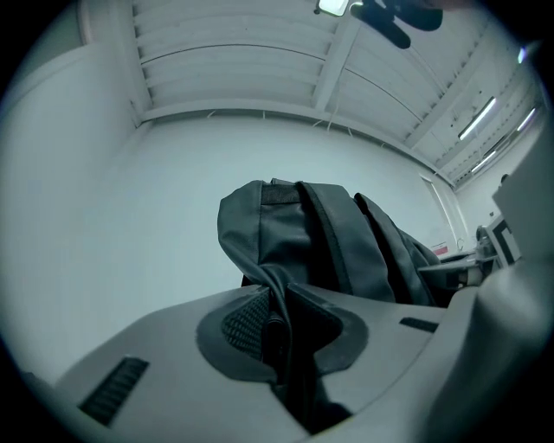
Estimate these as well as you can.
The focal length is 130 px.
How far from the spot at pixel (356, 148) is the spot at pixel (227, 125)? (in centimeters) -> about 141.1 cm
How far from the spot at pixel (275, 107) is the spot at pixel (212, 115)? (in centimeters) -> about 67.5 cm
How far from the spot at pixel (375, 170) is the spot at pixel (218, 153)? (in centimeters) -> about 152.0 cm
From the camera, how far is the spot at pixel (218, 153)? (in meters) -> about 0.849 m
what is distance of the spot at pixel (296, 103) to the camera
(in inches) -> about 42.6 in
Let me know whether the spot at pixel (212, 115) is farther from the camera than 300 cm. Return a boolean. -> false
